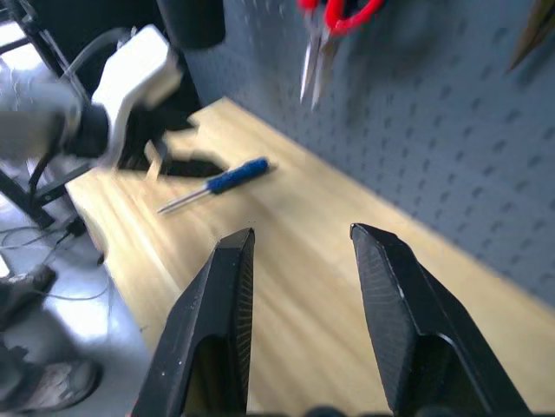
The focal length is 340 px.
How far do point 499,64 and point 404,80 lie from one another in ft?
0.248

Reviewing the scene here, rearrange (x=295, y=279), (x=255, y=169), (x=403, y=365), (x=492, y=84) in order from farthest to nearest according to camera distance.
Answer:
(x=255, y=169), (x=295, y=279), (x=492, y=84), (x=403, y=365)

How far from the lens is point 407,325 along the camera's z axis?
63mm

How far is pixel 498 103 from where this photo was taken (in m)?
0.228

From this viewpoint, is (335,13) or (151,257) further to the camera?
(151,257)

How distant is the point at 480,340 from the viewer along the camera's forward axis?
0.062m

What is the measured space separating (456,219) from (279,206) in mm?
203

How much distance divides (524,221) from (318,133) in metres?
0.242

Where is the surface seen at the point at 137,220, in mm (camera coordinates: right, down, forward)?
(-182, 15, 455)

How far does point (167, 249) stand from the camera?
415mm

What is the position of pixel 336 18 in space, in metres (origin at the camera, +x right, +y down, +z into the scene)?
(0.045, -0.138, 0.246)

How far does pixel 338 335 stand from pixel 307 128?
0.850ft

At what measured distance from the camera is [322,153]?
0.454 meters

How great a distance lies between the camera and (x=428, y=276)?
2.86 inches

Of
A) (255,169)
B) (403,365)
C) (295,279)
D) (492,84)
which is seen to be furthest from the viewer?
(255,169)

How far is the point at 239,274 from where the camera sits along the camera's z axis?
0.075 metres

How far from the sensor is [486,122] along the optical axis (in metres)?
0.243

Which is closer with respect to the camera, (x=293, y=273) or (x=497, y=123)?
(x=497, y=123)

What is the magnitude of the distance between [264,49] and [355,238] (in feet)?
1.252

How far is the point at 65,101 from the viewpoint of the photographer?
0.255 m

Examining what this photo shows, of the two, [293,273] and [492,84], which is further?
[293,273]

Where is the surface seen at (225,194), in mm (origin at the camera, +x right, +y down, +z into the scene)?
(-65, -20, 465)

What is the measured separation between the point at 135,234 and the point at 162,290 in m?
0.100
